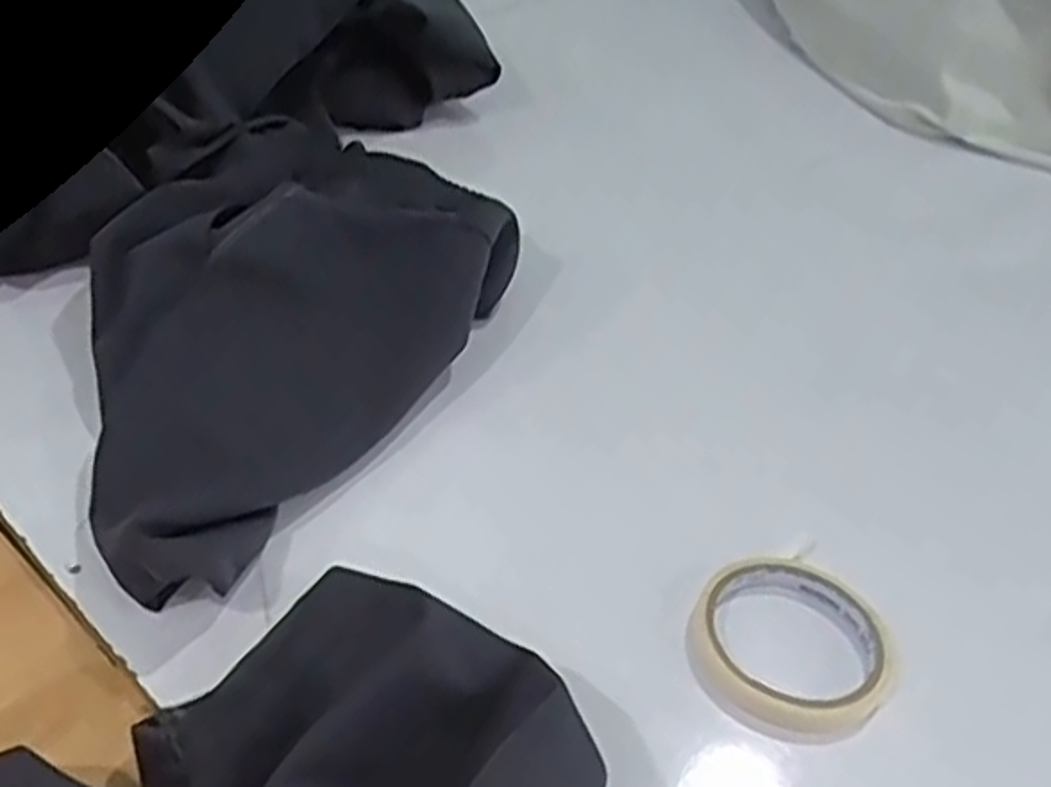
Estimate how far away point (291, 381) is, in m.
0.557
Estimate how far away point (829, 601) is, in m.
0.482
